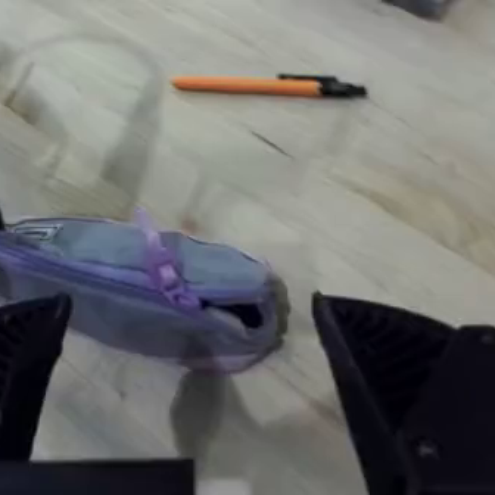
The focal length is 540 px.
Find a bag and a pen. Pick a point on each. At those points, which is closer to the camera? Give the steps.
Bag: pixel (178, 301), depth ≈ 29.1 cm
Pen: pixel (290, 86), depth ≈ 39.6 cm
Compare the depths: 29.1 < 39.6
Answer: bag
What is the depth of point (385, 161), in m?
0.378
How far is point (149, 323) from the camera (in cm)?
31.4
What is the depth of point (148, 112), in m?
0.428
